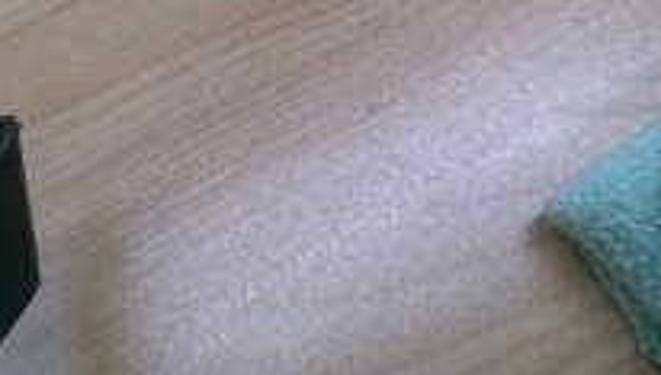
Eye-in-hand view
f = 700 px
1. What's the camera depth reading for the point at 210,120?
11.5 centimeters
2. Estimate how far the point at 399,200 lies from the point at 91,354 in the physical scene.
5.2 centimeters
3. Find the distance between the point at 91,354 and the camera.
10.3 centimeters
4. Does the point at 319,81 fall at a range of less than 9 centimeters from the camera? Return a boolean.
False
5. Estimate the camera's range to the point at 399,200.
11.1 centimeters
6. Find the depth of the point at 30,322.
10.5 centimeters
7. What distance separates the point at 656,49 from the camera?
12.0 centimeters
